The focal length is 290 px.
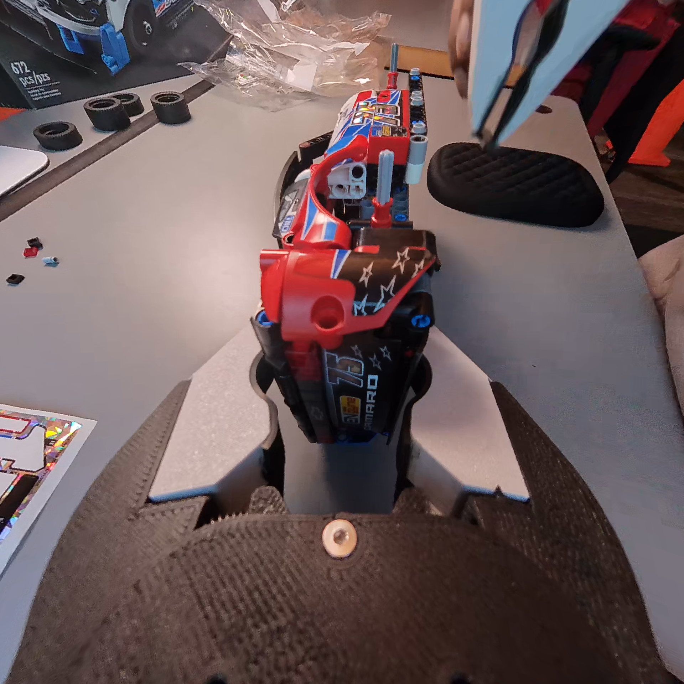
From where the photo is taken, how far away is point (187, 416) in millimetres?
78

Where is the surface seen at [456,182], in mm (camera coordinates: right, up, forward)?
(122, 169, 305)

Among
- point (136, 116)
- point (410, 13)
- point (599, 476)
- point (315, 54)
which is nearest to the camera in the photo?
point (599, 476)

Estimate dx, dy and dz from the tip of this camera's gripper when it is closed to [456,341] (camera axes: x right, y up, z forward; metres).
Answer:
(0.086, -0.014, 0.064)

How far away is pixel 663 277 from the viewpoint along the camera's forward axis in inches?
10.32

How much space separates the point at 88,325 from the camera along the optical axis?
209mm

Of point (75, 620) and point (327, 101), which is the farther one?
point (327, 101)

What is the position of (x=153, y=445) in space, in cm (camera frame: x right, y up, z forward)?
(-4.6, -2.5, 7.0)

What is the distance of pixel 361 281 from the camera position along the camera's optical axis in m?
0.071

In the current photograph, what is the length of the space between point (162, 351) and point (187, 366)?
0.023 metres

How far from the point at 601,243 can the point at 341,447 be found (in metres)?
0.329

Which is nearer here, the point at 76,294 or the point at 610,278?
the point at 76,294

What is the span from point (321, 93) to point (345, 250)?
0.515 meters

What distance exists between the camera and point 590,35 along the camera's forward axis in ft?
0.399

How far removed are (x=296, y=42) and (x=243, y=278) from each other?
43.0cm

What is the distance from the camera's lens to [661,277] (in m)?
0.264

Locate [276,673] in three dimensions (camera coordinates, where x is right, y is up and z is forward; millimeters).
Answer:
(-8, -43, 37)

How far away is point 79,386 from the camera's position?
0.602ft

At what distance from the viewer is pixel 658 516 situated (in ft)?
0.518

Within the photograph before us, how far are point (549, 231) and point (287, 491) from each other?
34.2 centimetres

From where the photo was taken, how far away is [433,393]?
87 mm

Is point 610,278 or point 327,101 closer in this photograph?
point 610,278

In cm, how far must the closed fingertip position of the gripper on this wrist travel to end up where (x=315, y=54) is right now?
50.1

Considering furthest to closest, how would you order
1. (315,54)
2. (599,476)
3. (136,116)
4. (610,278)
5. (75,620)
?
(315,54) > (136,116) > (610,278) > (599,476) > (75,620)

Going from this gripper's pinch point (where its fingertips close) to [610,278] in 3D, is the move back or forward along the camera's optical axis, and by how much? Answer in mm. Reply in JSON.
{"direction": "forward", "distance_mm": 108}

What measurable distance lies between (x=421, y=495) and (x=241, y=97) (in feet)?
1.925

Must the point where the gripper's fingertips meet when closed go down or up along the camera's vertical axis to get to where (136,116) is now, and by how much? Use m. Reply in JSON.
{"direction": "up", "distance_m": 0.297}
